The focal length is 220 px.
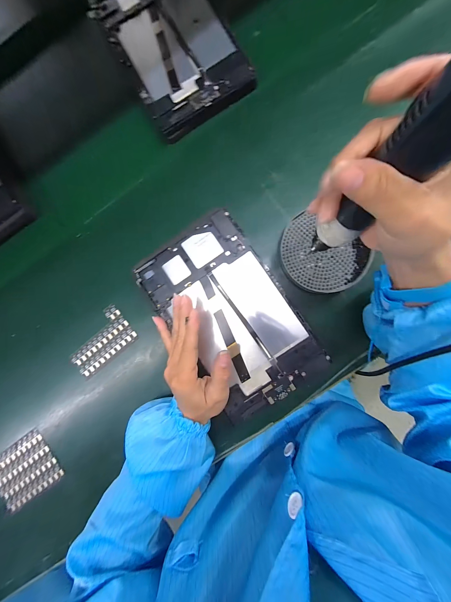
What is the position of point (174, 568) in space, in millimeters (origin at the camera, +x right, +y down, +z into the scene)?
(-49, 258, 216)

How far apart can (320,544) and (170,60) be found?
56.8cm

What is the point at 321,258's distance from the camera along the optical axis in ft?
0.978

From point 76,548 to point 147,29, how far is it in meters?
0.666

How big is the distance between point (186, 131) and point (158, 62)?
9.8cm

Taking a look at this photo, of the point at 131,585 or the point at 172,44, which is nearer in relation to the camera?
the point at 131,585

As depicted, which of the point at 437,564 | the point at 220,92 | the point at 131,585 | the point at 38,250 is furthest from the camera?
the point at 38,250

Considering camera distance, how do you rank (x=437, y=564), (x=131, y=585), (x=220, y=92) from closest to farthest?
(x=437, y=564) < (x=131, y=585) < (x=220, y=92)

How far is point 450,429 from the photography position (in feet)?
0.771

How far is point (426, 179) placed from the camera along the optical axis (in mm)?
128

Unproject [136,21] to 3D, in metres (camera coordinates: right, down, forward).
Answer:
(-0.129, -0.405, 0.324)

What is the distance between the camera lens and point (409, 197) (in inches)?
5.00

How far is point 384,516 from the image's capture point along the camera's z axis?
186 mm

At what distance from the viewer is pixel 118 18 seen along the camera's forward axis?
32.8 centimetres

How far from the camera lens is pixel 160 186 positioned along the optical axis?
343 mm

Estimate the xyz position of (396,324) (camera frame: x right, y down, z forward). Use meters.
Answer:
(0.156, 0.021, 0.205)

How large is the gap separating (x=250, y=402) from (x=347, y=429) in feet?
0.548

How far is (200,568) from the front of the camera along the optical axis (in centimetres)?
21.1

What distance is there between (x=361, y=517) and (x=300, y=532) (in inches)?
2.05

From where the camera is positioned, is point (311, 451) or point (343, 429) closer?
point (311, 451)

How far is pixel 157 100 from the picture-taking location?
1.028 ft

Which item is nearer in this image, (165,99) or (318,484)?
(318,484)

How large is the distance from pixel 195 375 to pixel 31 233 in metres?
0.367
